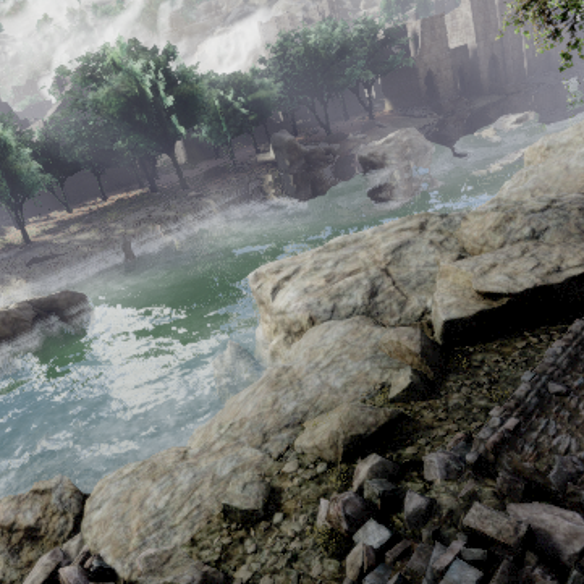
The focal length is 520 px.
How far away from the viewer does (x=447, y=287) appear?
42.0ft

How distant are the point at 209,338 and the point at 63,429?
6.43 metres

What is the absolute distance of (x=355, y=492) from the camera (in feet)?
25.7

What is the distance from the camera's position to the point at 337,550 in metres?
7.10

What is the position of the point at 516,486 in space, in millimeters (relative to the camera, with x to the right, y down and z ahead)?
(2637, 2271, 6989)

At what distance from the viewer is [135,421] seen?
623 inches

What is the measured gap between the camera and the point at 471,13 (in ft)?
211

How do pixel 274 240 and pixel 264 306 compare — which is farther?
pixel 274 240

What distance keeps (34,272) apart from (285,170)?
2385 centimetres

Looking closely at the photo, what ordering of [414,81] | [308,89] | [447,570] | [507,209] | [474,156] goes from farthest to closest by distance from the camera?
1. [414,81]
2. [308,89]
3. [474,156]
4. [507,209]
5. [447,570]

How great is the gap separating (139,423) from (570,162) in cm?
1758

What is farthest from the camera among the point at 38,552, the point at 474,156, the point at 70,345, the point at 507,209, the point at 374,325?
the point at 474,156

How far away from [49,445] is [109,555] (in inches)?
304

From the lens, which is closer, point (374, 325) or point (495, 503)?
point (495, 503)

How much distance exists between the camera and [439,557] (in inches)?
240

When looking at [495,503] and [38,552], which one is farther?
[38,552]

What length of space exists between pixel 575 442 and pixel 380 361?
426cm

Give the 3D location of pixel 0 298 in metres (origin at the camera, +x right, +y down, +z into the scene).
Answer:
(-15.64, 0.32, 26.15)

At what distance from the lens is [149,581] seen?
6717 millimetres

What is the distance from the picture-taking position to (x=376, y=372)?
11.1 metres

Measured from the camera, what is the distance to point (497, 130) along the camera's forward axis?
45.9m

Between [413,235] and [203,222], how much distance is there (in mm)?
21578

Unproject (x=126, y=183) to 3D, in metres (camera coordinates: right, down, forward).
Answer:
(-18.43, -12.14, 54.60)
